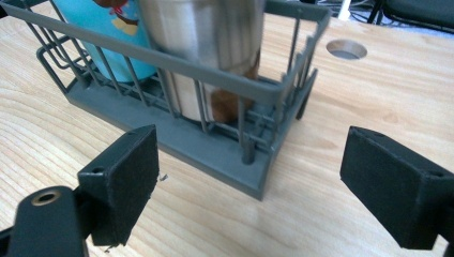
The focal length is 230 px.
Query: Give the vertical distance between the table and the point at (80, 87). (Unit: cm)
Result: It's 1.8 centimetres up.
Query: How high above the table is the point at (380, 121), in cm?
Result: Its height is 0.0 centimetres.
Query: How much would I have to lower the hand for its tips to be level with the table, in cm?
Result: The drop is 7.7 centimetres.
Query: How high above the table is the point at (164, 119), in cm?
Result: It's 2.0 centimetres up.
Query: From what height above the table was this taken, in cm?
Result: The camera is at 16.6 centimetres.
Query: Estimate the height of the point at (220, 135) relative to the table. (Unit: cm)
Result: It's 2.2 centimetres up.
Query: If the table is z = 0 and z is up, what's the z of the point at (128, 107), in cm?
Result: Its height is 1.9 centimetres.
